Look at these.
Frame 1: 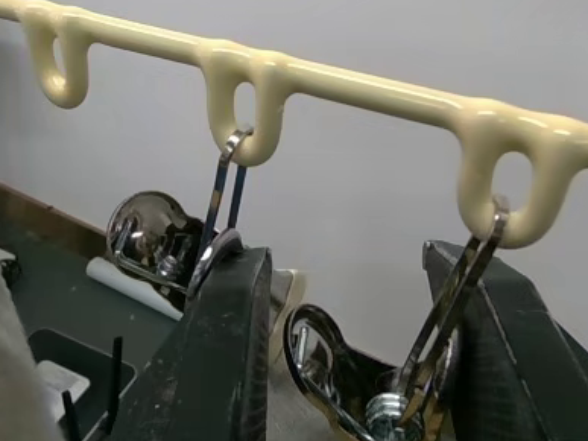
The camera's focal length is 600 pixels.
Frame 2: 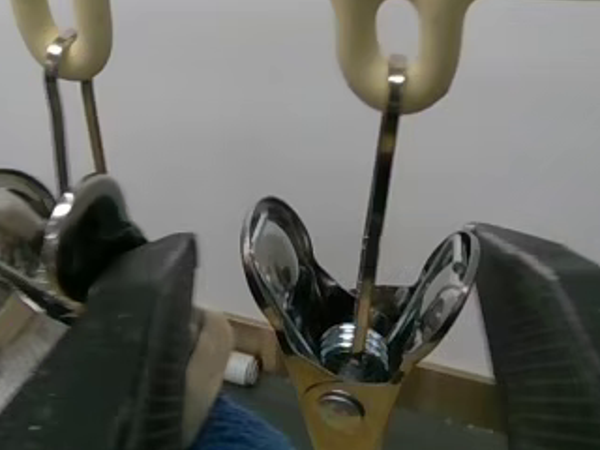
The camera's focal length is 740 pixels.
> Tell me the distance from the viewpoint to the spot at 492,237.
Roughly 10.0 cm
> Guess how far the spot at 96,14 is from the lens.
Roughly 12.8 cm
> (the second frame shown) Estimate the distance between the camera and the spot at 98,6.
Roughly 12.7 cm
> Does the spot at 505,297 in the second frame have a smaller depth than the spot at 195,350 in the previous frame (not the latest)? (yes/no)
No
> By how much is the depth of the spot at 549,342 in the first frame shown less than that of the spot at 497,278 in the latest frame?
2.7 cm
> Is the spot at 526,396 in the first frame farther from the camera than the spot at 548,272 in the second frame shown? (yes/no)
No
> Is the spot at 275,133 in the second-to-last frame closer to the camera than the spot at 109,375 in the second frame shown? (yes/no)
No
